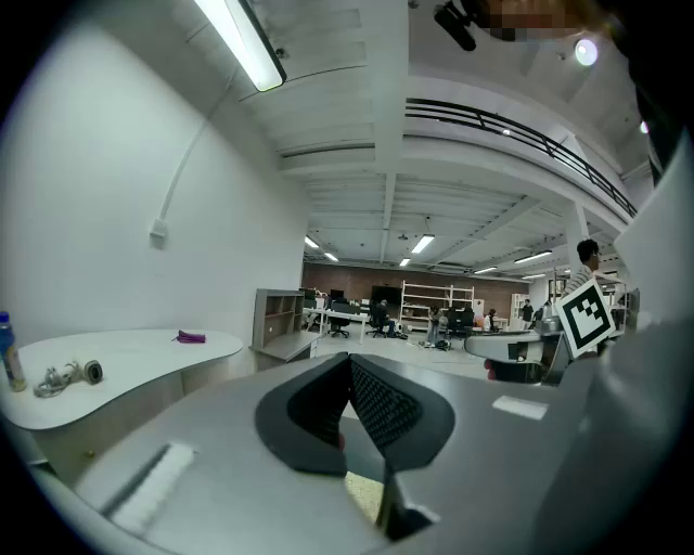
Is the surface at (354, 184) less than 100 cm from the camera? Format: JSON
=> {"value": false}
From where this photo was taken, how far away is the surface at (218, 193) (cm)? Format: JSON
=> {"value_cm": 101}
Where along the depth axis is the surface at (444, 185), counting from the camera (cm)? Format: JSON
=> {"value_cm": 195}
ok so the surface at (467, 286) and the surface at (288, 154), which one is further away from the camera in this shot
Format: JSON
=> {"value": "surface at (467, 286)"}
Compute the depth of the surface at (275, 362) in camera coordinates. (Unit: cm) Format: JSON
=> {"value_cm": 149}
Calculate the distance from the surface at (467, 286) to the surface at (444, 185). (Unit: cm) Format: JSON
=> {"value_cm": 459}
